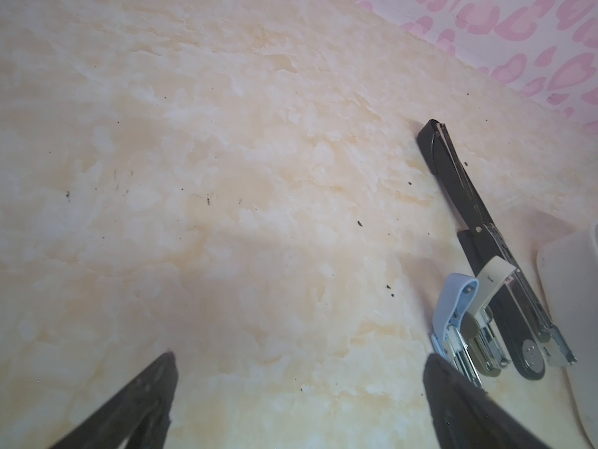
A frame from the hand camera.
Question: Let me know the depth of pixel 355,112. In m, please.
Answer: 0.322

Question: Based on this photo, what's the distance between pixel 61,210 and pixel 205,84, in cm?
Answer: 16.6

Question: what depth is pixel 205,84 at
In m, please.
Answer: 0.258

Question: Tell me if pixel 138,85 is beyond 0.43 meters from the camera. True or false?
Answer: False.

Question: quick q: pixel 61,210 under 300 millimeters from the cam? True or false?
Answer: True.

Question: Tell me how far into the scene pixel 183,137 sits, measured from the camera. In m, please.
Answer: 0.227

